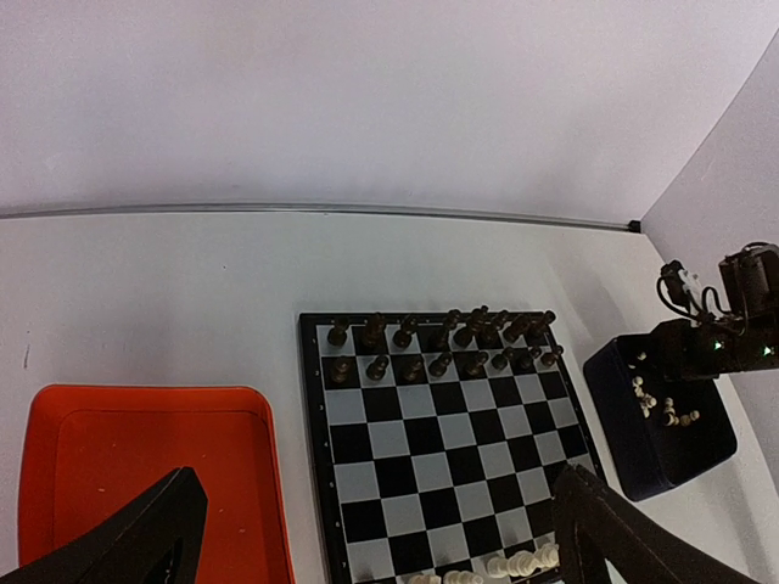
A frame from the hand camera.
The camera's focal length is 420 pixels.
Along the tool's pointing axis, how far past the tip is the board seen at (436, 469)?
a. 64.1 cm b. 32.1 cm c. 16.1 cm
c

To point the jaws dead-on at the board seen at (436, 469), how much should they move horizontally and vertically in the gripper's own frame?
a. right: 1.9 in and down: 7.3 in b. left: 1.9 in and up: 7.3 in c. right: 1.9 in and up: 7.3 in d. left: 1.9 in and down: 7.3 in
a

